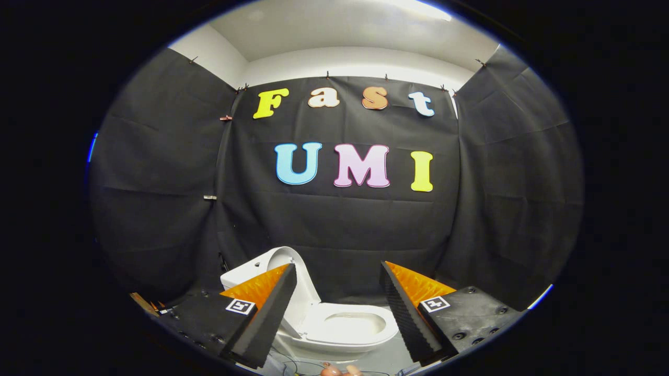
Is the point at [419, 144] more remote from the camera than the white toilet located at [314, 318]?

yes

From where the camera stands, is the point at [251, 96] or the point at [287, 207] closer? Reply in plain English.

Of the point at [251, 96] and the point at [287, 207], nearest the camera position is the point at [287, 207].

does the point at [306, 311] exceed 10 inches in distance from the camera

yes

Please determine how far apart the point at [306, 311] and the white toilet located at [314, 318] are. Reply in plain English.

The distance separating the point at [306, 311] and the white toilet located at [314, 318] is roughly 2.0 inches.

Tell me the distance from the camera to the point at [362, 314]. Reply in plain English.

In camera coordinates, the point at [362, 314] has a depth of 20.0 inches.

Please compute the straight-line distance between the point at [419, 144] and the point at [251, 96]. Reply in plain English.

A string stretched from the point at [419, 144] to the point at [251, 96] would measure 60.1 inches.

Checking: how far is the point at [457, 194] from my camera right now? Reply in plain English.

The estimated depth of the point at [457, 194] from the camera is 36.3 inches.

